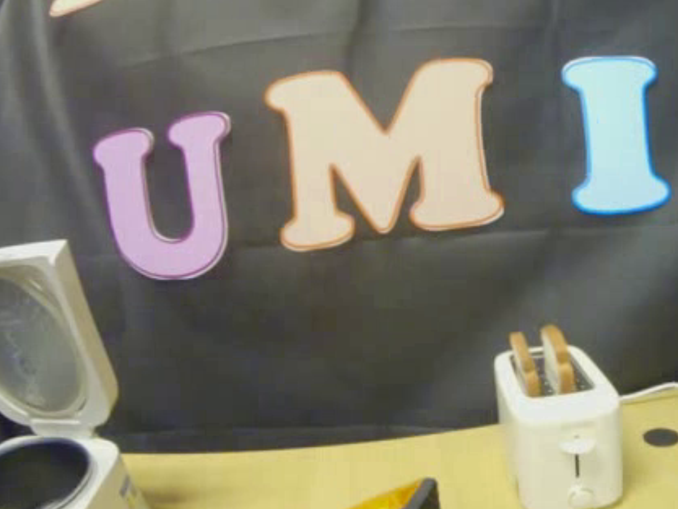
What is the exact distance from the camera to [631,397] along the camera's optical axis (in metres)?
0.68

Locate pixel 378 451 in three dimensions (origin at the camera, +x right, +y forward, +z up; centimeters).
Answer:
(3.8, 71.4, -32.0)

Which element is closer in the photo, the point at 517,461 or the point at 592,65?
the point at 517,461

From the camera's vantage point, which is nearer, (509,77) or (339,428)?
(509,77)

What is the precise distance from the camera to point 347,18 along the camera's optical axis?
768 millimetres

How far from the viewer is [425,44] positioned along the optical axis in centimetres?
76.8

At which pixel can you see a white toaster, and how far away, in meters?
(558,431), 0.449 meters

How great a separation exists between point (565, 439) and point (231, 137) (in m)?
0.68

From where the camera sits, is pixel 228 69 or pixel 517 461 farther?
pixel 228 69

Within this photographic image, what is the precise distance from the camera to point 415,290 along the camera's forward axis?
0.81 meters

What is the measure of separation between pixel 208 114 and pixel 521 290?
604 millimetres

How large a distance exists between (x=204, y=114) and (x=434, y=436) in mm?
667

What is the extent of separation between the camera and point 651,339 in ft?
2.33

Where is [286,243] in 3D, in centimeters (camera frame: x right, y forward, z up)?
(-8.3, 81.7, 2.0)

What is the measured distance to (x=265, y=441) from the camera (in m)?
0.88

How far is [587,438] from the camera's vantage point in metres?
0.44

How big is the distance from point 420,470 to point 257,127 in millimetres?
611

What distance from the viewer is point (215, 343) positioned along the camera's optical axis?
86.4 cm
